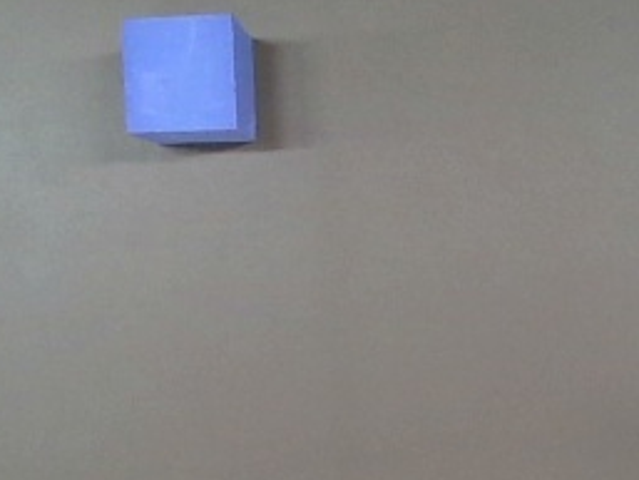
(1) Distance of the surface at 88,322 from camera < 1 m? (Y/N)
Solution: Y
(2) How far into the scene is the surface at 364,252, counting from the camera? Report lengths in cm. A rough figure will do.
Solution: Approximately 57 cm.
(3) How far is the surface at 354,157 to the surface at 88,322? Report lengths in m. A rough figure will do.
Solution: It's about 0.19 m.
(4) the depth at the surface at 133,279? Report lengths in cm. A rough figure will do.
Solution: It's 59 cm away.
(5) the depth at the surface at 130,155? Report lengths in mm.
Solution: Maybe 585 mm.
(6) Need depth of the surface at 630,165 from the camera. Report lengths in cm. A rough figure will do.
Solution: Looks like 56 cm.
